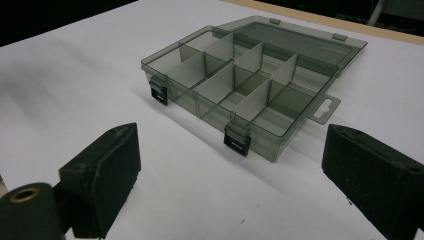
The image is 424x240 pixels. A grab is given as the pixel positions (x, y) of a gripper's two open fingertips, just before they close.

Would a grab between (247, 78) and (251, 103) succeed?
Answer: No

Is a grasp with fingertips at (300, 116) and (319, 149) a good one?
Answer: No

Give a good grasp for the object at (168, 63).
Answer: [[289, 121], [330, 143]]

